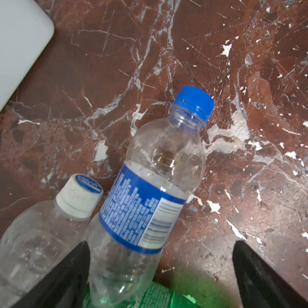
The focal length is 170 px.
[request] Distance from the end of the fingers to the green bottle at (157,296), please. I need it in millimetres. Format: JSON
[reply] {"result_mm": 72}
